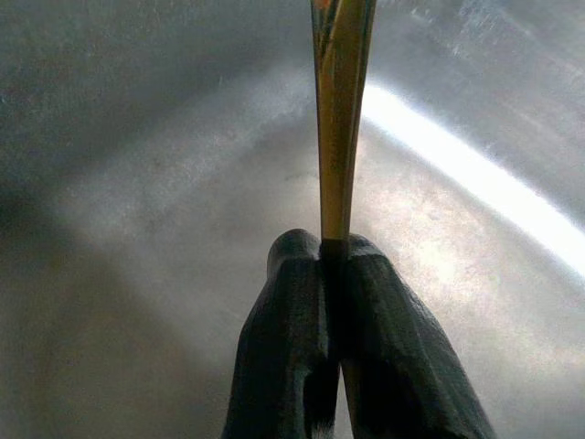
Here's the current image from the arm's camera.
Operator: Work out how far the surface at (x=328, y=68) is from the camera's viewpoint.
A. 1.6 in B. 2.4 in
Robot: B
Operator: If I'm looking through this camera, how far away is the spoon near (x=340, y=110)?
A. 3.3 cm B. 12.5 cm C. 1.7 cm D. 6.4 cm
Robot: D
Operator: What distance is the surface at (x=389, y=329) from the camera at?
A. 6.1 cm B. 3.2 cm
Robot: A
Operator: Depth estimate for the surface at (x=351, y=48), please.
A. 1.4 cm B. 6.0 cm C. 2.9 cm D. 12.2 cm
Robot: B
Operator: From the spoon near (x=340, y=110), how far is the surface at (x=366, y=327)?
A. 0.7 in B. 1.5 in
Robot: B
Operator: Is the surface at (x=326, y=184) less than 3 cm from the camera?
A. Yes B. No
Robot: B
